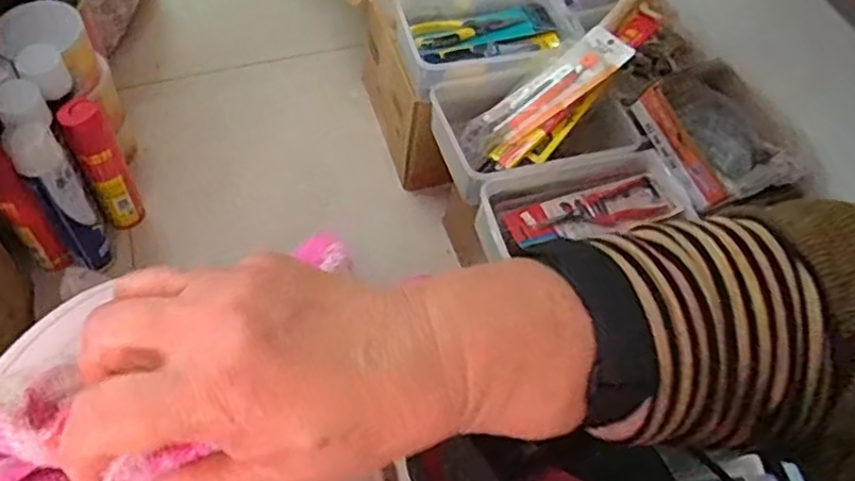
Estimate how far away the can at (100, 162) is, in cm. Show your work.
Endpoints: (71, 99), (135, 227)
Actual span ≈ 23.0 cm
Apparent span = √((135 − 71)² + (227 − 99)²) = 143 px
Focal length ≈ 690 px
Distance = focal length × actual span / apparent span = 690 × 23.0 / 143 = 111.0 cm
